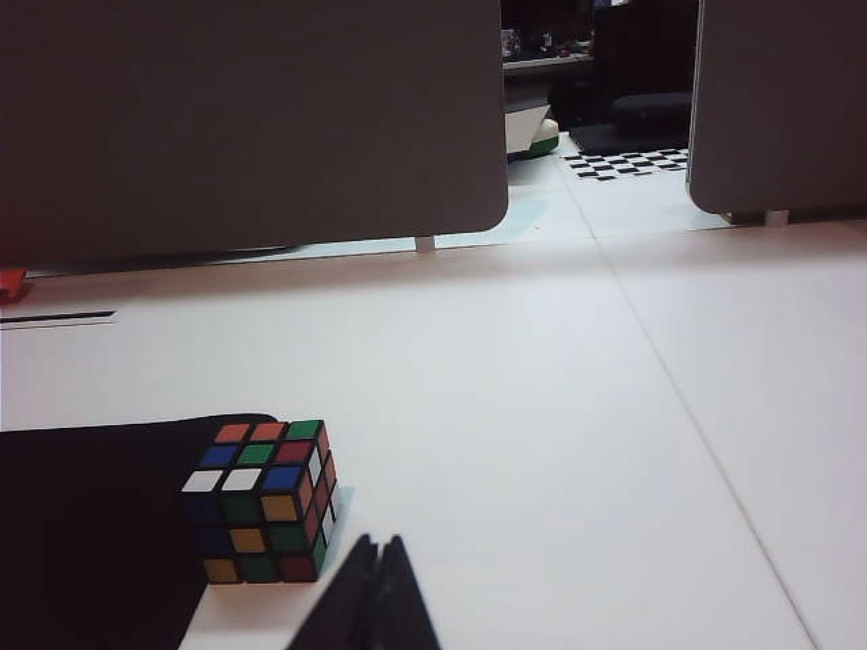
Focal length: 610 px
Left or right of the gripper: the cube?
left
